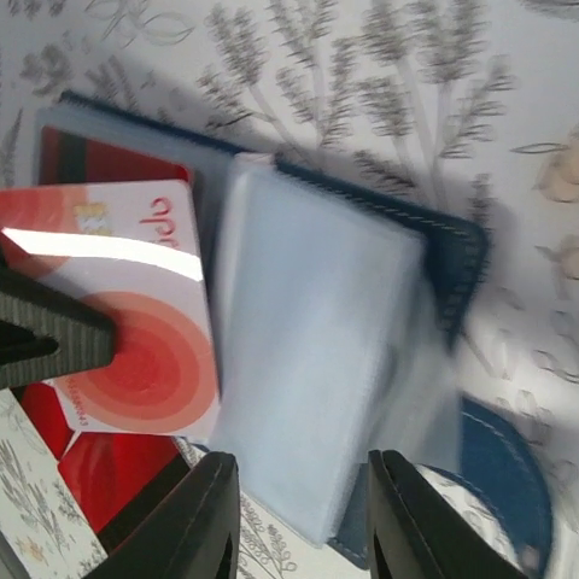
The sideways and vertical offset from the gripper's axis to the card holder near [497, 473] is 5 cm to the right and 2 cm down.
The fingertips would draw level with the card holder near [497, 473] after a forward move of 2 cm.
